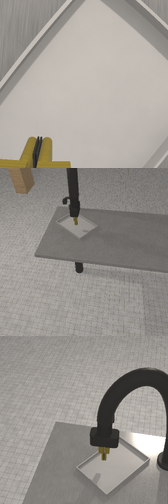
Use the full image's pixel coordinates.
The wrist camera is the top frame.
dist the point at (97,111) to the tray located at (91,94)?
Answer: ~1.7 cm.
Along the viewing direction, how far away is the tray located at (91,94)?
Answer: ~19.2 cm.
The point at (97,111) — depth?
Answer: ~19.4 cm.
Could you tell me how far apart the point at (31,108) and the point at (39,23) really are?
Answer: ~7.9 cm.
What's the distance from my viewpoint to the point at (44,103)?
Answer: ~18.7 cm.
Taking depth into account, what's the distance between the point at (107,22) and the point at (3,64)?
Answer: ~10.6 cm.
